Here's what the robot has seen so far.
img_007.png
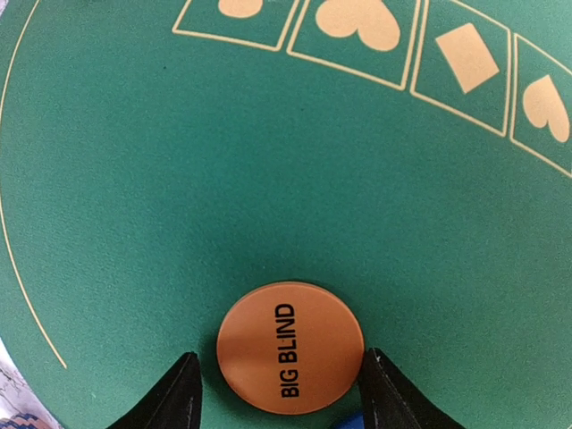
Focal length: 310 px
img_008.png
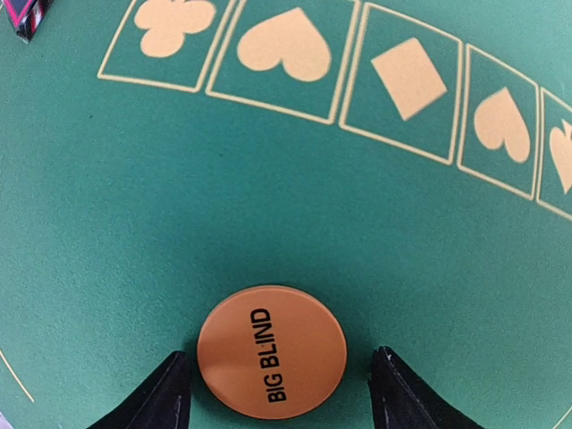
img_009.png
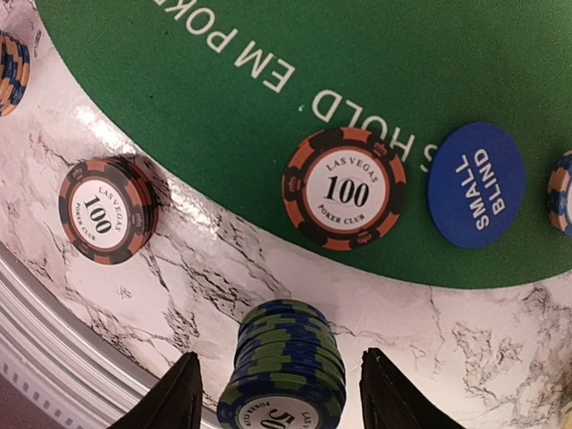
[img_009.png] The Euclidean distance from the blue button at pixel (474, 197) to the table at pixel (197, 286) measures 11.4 centimetres.
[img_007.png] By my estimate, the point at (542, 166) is 9.3 centimetres from the camera.
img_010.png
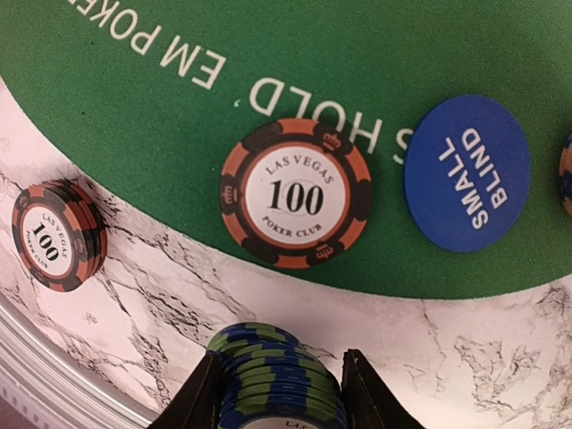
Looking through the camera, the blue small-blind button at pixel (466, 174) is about 8.0 centimetres away.
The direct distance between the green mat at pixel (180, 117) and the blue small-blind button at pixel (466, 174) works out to 8.6 centimetres.
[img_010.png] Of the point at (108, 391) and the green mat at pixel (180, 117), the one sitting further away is the point at (108, 391).
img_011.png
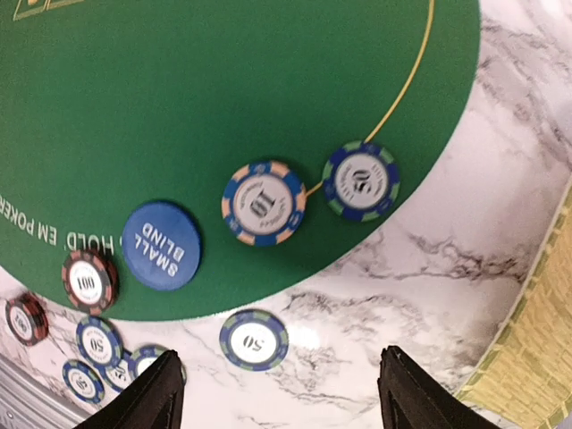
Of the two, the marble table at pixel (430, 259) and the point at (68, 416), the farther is the point at (68, 416).
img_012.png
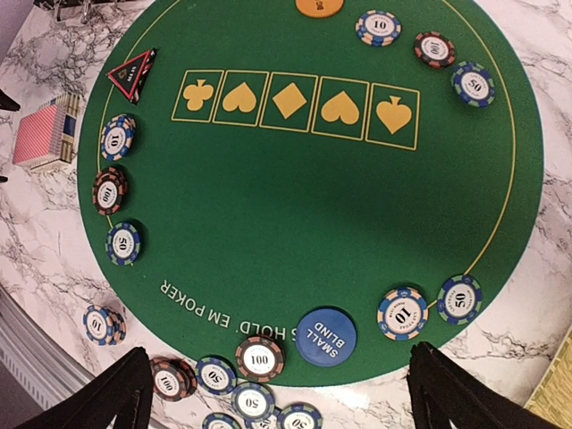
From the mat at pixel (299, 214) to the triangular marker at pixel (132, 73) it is 23.4 centimetres.
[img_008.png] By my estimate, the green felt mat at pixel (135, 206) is 9.4 centimetres from the camera.
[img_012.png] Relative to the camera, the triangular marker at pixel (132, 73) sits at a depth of 28.3 centimetres.
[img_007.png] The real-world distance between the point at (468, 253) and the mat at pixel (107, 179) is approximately 13.1 centimetres.
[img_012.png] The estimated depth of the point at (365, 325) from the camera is 22.5 centimetres.
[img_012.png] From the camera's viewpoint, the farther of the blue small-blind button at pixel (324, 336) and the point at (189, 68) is the point at (189, 68).
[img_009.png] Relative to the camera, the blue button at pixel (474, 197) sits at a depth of 10.0 centimetres.
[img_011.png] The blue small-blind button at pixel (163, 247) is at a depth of 15.8 centimetres.
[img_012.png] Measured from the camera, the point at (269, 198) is 25.0 centimetres away.
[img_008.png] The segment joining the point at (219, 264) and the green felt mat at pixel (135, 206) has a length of 3.4 centimetres.
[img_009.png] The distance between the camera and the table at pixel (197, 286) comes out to 11.9 centimetres.
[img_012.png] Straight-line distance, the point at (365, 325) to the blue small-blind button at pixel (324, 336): 3.3 centimetres.
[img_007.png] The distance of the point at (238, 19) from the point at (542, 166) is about 13.4 centimetres.
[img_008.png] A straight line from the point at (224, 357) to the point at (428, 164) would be 9.3 centimetres long.
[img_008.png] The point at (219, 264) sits 9.4 centimetres from the camera.
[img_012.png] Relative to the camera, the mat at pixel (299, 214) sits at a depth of 24.4 centimetres.
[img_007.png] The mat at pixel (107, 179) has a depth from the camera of 9.9 centimetres.
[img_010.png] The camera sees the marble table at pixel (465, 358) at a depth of 10.6 centimetres.
